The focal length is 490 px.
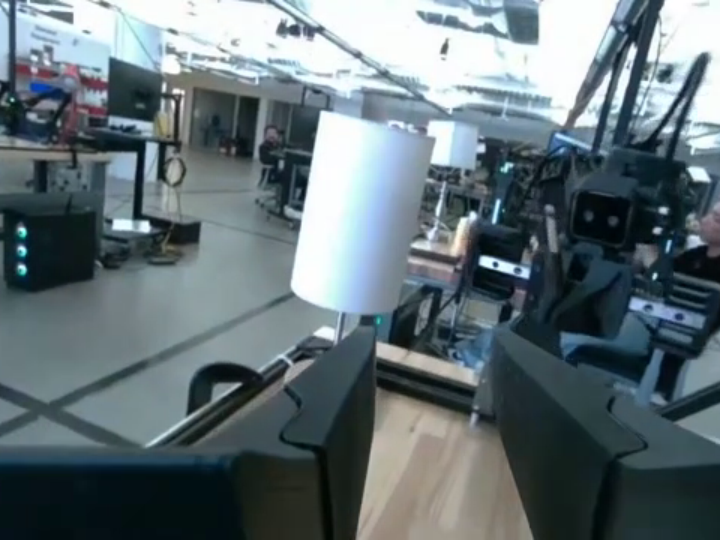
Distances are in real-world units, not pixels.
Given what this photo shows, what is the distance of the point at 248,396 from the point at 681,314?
565 mm

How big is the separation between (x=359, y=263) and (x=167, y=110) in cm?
440.4

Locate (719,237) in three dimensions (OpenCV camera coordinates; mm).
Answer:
(1645, -147, 2110)

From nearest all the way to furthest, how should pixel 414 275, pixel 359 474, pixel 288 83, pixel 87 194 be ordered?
pixel 359 474, pixel 414 275, pixel 87 194, pixel 288 83

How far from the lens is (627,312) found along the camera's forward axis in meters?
0.35

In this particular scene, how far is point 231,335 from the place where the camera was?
3.04 m

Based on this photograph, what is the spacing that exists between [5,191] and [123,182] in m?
1.66

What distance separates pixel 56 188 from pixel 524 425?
438.2cm

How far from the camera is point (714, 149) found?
429.0 cm

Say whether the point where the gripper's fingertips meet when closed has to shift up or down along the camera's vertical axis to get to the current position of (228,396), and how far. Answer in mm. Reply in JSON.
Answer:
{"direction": "down", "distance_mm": 158}

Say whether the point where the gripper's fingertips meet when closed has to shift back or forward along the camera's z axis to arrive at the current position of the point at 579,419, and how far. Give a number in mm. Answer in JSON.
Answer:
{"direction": "back", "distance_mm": 44}

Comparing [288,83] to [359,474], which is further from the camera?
[288,83]

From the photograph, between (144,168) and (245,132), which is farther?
(245,132)

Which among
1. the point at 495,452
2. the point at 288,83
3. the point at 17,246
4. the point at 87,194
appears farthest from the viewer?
the point at 288,83

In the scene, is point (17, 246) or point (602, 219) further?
point (17, 246)

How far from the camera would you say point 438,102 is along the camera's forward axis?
16.918 ft

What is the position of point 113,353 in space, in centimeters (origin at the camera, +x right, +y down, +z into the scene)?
(-129.4, 44.0, 261.9)

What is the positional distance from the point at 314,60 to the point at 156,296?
10.311ft

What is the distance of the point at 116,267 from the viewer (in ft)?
12.85

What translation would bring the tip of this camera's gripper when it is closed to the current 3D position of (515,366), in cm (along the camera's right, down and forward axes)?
(1.1, -0.3, -2.3)

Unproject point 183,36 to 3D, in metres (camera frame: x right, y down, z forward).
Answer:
(-1.850, -2.459, 5.222)

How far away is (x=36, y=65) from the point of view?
366.3 centimetres

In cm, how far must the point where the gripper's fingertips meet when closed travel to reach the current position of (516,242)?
32.6

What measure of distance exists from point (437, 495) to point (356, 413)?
1.854 ft

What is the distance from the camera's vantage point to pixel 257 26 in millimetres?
5173

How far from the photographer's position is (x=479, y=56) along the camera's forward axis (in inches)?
192.99

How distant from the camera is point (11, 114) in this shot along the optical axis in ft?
11.14
